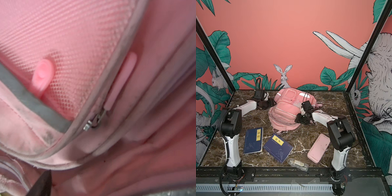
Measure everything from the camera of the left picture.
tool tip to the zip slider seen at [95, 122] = 0.047 m.
